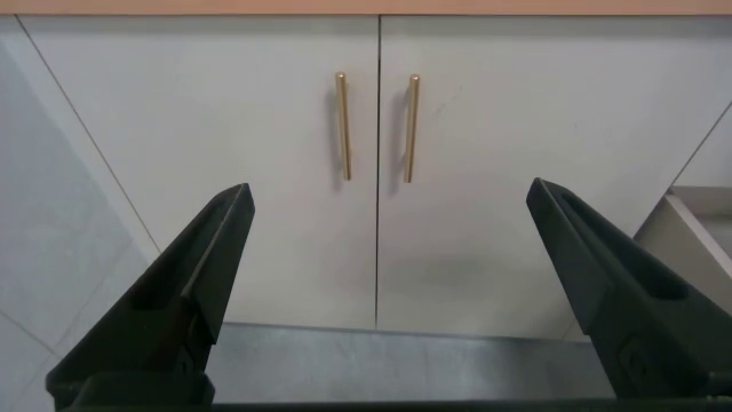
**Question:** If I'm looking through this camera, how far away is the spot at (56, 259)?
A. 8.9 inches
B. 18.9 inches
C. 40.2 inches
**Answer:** B

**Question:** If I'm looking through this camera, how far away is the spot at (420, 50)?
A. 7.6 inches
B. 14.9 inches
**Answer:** B

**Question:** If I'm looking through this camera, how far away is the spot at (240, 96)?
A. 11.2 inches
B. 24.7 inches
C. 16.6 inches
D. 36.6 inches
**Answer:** C

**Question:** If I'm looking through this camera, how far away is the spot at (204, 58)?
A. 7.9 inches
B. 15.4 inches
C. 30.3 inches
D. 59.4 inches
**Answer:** B

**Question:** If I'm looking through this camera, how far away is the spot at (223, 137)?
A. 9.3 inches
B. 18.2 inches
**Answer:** B

